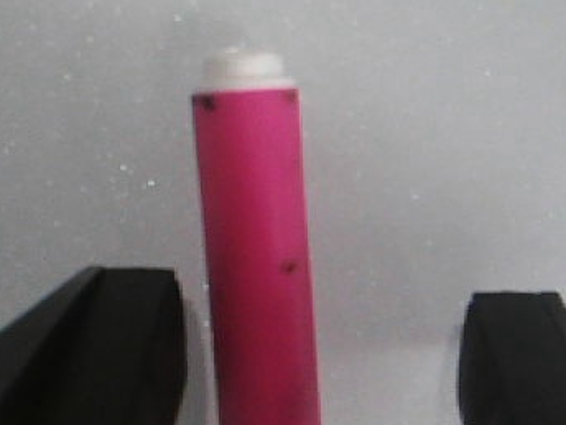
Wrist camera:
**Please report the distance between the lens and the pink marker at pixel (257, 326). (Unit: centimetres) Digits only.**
11.6

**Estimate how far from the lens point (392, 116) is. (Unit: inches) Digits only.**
5.0

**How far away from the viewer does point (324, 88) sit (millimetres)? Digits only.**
126

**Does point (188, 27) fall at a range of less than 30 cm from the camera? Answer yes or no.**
yes

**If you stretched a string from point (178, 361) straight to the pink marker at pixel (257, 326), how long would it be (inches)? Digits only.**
0.5

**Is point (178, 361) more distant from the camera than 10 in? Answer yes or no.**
no

